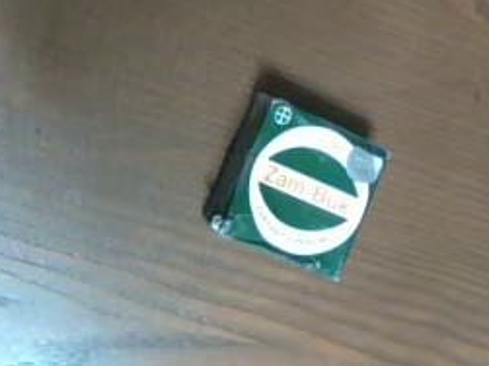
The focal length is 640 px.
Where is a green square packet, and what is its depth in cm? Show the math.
Position in the image: (304, 168)
Edges: (227, 156), (363, 214)
Size in pixels = √((363 − 227)² + (214 − 156)²) = 148 px
True size ≈ 6.5 cm
Distance from the camera = focal length × true size / size in pixels = 640 × 6.5 / 148 = 28.1 cm
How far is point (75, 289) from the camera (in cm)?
26.7
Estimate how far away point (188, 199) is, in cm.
28.1
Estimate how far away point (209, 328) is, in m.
0.285
